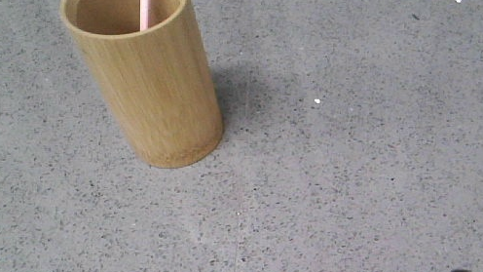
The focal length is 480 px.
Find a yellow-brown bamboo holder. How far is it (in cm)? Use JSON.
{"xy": [152, 74], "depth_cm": 30.9}
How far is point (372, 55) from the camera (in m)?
0.464
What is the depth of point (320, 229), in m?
0.355
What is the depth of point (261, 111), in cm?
42.5
